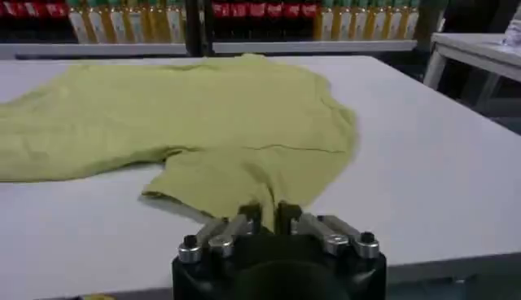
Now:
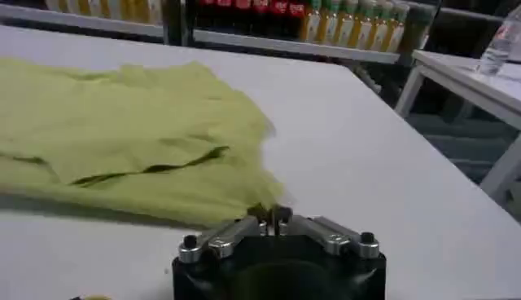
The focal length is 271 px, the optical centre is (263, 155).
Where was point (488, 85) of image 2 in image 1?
[518, 55]
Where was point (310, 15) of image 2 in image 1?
[323, 13]
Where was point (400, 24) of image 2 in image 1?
[414, 10]
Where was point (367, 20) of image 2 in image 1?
[380, 11]
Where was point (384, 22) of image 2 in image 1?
[397, 10]
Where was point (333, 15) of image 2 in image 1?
[346, 10]
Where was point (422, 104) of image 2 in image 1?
[444, 89]
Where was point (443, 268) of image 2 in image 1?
out of view
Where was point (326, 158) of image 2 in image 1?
[383, 137]
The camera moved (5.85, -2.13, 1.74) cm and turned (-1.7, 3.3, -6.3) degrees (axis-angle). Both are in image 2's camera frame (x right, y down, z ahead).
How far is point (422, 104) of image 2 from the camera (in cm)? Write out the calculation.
Same point in image 1: (444, 89)
Lens distortion: small
Without the rotation = (444, 89) rotated by (1.7, -3.3, 6.3) degrees = (430, 102)
Parallax in x = 430 - 422 = 8 px, too small to triangulate
Depth ≈ 238.4 cm
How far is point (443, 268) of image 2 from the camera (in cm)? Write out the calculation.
Same point in image 1: out of view, so can't triangulate
Depth ≈ 22.6 cm
